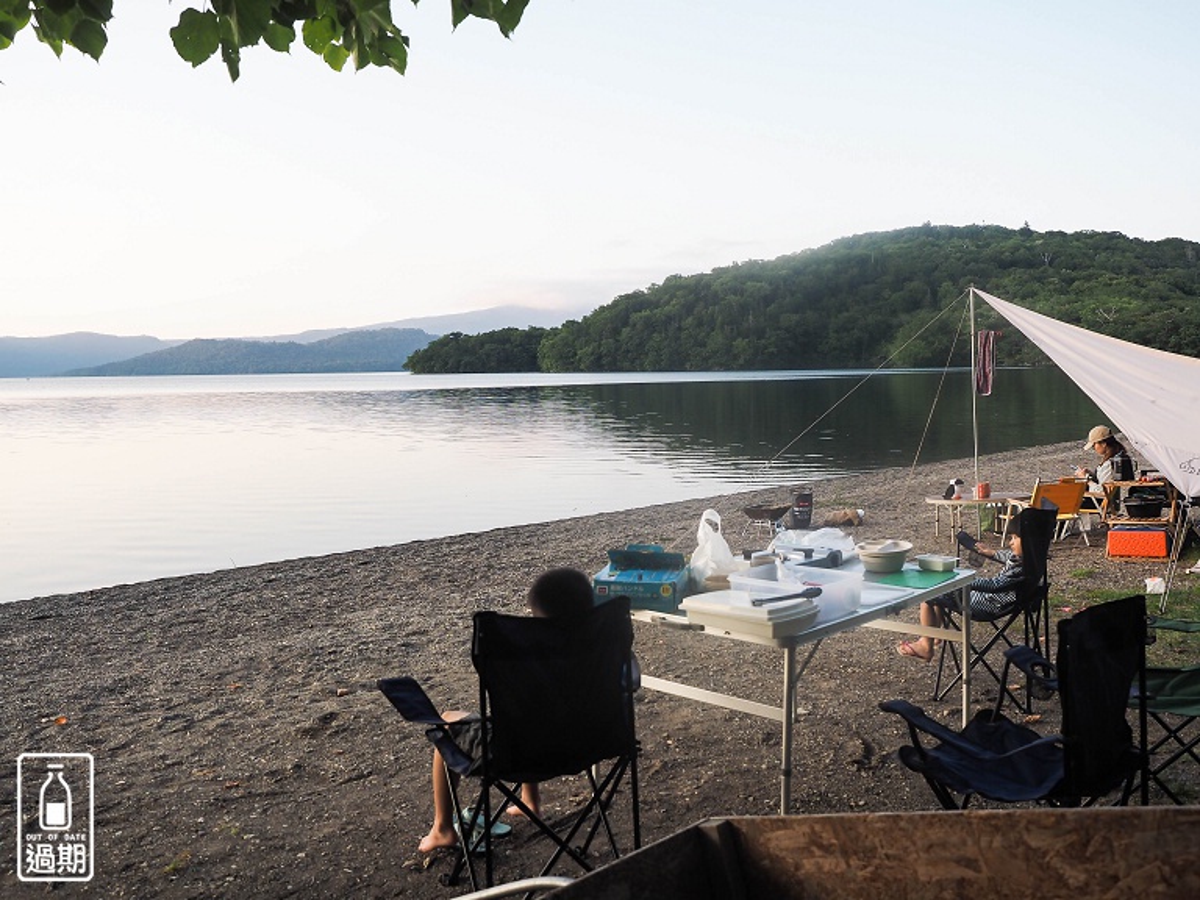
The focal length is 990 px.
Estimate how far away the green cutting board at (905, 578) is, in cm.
401.2
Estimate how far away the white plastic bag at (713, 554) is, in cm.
390.4
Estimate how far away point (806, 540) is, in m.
4.29
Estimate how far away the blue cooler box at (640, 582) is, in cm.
375.6
